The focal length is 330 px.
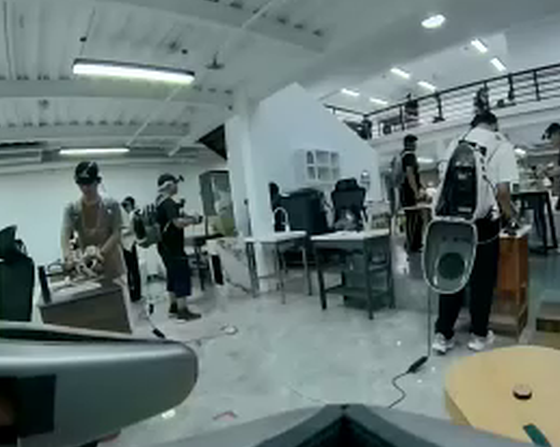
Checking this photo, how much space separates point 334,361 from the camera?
2.10 metres

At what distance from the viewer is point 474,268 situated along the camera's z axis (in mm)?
1766

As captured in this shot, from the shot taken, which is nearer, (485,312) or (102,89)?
(485,312)

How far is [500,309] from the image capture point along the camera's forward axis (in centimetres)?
196.9

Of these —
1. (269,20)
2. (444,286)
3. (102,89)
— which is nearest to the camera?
(444,286)

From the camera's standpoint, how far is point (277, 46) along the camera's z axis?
130.69 inches

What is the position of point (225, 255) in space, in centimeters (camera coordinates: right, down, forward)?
(-73.6, 43.5, 446.9)

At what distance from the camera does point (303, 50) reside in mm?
3272

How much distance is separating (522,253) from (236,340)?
7.742ft

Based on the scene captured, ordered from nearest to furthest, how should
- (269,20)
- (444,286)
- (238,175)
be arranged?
1. (444,286)
2. (269,20)
3. (238,175)

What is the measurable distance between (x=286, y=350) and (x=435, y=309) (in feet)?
4.39

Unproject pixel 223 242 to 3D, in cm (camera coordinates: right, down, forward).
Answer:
(-76.2, 26.0, 446.8)

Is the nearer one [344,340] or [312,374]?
[312,374]

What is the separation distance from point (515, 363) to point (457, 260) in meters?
0.88

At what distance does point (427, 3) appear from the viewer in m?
2.25

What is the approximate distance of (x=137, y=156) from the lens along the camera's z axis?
18.727 feet

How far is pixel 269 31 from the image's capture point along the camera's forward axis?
9.332 feet

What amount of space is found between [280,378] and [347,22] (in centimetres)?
317.5

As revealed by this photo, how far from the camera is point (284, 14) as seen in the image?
280.4 centimetres

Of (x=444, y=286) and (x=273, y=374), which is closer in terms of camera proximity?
(x=444, y=286)

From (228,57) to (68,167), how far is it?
355.2cm

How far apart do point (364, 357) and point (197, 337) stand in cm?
162.7

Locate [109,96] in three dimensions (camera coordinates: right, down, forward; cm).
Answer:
(-208.2, -152.7, 375.3)
